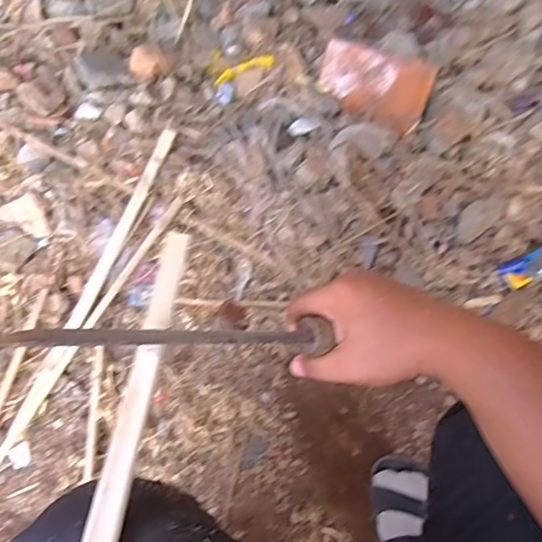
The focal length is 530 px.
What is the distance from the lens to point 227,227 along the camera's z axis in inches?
36.16

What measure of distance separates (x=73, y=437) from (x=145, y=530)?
42.7 centimetres

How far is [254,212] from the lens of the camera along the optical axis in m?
0.933

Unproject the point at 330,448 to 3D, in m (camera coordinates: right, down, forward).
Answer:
(0.090, 0.272, 0.795)

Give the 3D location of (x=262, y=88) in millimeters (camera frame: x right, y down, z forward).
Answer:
(-19, -344, 1060)

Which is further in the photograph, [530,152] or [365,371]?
[530,152]

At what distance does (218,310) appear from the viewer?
0.856 metres

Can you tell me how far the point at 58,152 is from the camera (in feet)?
3.114

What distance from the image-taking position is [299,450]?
30.79 inches

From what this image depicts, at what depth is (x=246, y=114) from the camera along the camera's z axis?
1028mm

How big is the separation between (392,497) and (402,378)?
417 millimetres

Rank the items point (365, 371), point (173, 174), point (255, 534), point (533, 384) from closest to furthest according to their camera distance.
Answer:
1. point (533, 384)
2. point (365, 371)
3. point (255, 534)
4. point (173, 174)

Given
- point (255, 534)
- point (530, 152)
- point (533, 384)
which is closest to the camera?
point (533, 384)

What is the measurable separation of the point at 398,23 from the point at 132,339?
1073 mm

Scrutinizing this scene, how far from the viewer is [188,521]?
0.414 metres

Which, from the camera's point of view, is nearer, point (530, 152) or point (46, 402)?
point (46, 402)

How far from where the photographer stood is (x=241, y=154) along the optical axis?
968mm

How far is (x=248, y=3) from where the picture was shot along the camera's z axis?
3.840 ft

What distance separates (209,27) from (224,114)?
247mm

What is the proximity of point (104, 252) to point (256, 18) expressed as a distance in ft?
2.036

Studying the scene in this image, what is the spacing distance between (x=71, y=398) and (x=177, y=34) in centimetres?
77.9

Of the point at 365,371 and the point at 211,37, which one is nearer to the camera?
the point at 365,371

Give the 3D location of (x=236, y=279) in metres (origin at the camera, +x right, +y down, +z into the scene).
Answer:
(-0.059, 0.017, 0.894)
